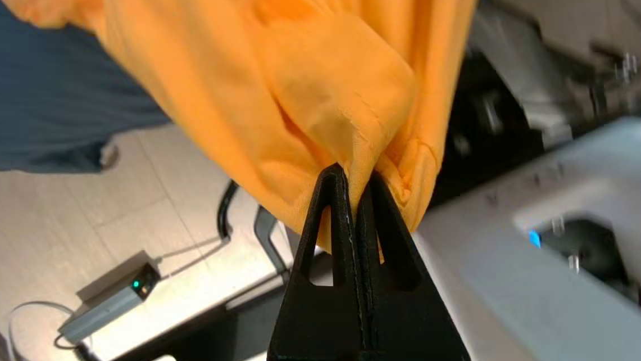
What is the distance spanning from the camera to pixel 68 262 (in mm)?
905

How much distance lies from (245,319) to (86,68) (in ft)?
0.705

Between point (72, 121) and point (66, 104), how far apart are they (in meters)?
0.021

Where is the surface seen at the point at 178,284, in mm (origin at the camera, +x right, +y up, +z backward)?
(-378, -276, -957)

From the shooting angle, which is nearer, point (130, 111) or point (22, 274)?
point (130, 111)

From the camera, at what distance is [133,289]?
862 millimetres

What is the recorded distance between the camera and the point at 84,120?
0.933ft

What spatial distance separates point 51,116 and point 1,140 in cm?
4.5

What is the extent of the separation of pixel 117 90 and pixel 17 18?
2.96 inches

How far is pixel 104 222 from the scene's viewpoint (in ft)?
2.857

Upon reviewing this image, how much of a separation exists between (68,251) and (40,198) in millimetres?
147

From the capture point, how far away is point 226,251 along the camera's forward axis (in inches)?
38.17

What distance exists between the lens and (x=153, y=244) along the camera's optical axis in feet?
2.981

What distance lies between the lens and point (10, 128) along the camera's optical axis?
10.47 inches

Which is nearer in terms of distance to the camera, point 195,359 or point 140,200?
point 195,359

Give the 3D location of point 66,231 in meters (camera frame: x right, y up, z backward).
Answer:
(-0.621, -0.126, -0.873)

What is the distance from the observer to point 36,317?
94.4 cm

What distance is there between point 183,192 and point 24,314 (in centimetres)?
56.7

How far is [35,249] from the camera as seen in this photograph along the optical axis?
0.883 metres

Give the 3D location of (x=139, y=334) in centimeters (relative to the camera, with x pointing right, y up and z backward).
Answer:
(-49.8, -42.3, -97.7)
